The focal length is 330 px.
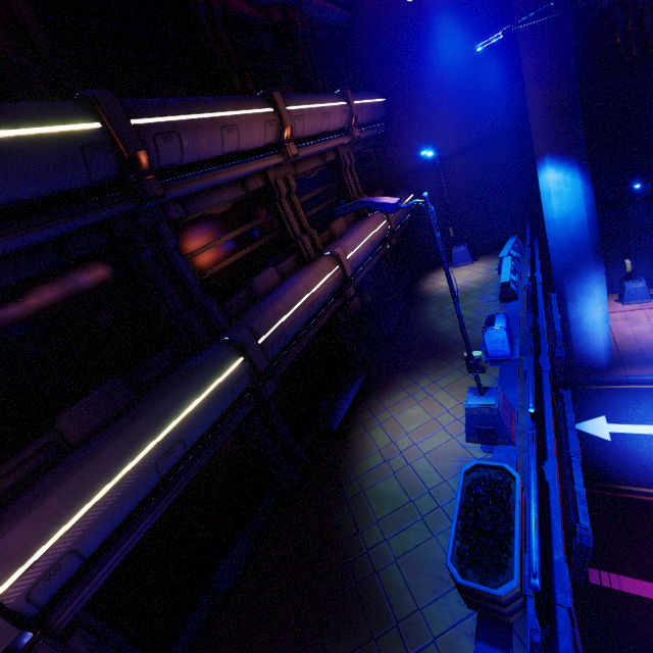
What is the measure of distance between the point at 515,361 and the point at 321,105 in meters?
10.4

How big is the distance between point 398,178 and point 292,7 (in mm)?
8702

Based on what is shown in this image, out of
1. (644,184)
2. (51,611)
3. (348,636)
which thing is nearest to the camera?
(51,611)

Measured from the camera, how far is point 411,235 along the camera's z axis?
1917cm

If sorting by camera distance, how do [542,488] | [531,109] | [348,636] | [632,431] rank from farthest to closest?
[531,109]
[632,431]
[542,488]
[348,636]

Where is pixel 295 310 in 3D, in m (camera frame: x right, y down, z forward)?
(-0.82, -0.42, 8.62)

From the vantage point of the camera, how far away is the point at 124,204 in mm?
5742

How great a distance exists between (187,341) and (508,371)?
8.62m

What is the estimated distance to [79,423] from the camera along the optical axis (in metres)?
5.30

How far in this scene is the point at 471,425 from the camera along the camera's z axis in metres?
7.73

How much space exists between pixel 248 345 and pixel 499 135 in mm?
16835

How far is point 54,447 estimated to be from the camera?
514cm

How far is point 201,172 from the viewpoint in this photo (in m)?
7.16

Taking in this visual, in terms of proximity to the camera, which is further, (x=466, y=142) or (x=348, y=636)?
(x=466, y=142)

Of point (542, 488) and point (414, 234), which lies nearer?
point (542, 488)

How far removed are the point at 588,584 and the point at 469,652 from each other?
5935 mm

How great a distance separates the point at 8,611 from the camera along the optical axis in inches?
149

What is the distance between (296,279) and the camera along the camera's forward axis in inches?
368

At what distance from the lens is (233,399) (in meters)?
6.88

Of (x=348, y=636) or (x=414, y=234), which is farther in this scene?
(x=414, y=234)

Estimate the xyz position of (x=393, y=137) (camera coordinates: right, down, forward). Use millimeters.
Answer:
(3457, -9791, 16891)

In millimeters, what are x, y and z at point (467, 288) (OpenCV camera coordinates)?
(6509, -1762, 15039)

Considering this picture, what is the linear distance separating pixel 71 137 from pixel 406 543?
30.0 ft
